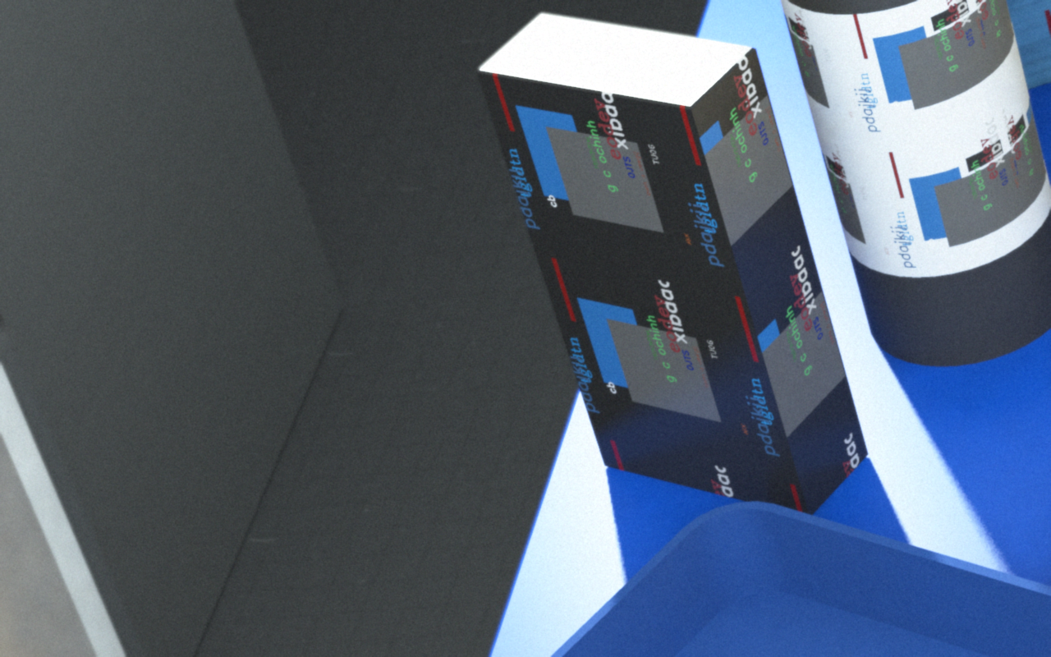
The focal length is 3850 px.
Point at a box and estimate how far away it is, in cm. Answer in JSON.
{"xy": [676, 259], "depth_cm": 129.4}
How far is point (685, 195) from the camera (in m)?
1.270
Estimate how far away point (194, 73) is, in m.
2.811
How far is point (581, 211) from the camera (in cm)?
131.0
